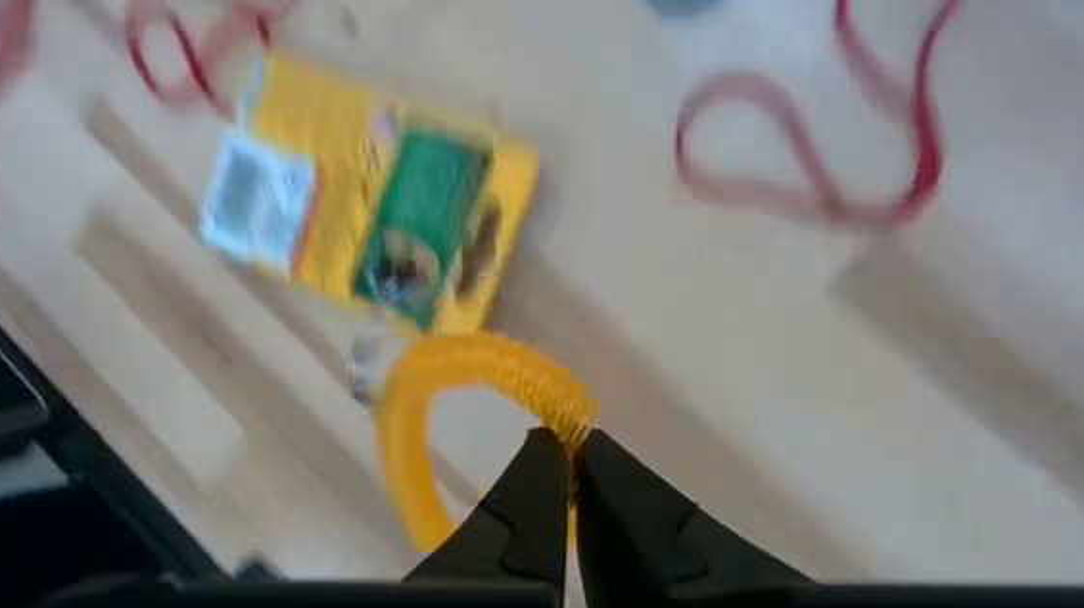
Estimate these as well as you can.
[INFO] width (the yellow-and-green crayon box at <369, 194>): 7 centimeters
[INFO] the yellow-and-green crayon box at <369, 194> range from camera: 21 centimeters
